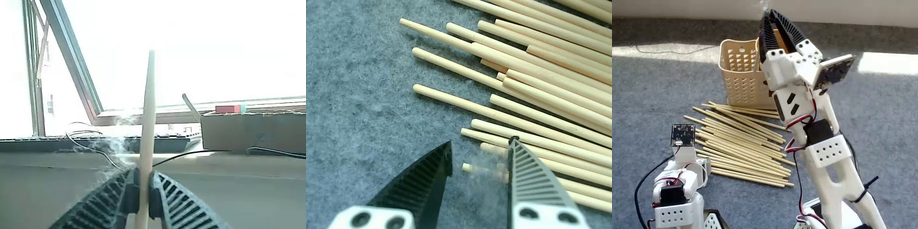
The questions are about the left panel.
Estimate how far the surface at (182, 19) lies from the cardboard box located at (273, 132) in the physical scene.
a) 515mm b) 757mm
a) 515mm

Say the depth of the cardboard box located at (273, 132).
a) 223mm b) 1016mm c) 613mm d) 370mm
d) 370mm

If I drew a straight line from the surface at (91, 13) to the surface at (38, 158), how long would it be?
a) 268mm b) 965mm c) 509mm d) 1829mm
c) 509mm

